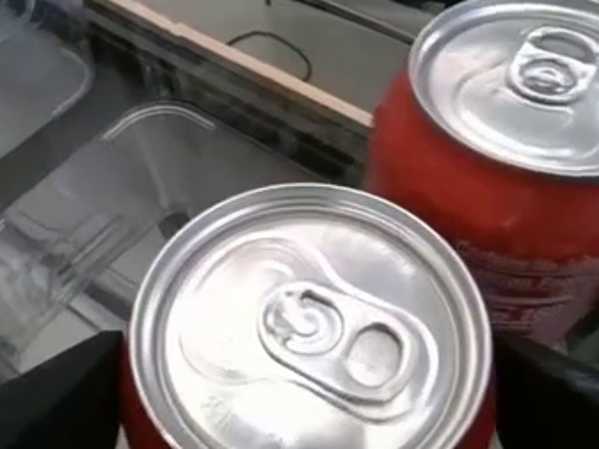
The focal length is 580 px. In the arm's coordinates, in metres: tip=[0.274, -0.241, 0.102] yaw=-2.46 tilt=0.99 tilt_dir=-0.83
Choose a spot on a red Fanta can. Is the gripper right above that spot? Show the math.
Red Fanta can: at (311, 373)
Spot straight below the gripper: (303, 357)
Error right in the picture ≈ 0.000 m
Error up in the picture ≈ -0.014 m
Picture right, in the arm's axes = (cos(yaw), sin(yaw)) = (cos(-2.46), sin(-2.46)) = (-0.777, -0.630)
Picture up, in the arm's axes = (-sin(yaw), cos(yaw)) = (0.630, -0.777)
Move = error right · picture right + error up · picture up = 0.000 · (-0.777, -0.630) + (-0.014) · (0.630, -0.777) = (-0.009, 0.011) m
New position = tip + move = (0.274, -0.241) + (-0.009, 0.011) = (0.265, -0.230) m
Distance to move = √((-0.009)² + 0.011²) = 0.014 m
Lined up (within 0.02 m)? 0.014 < 0.02, so yes
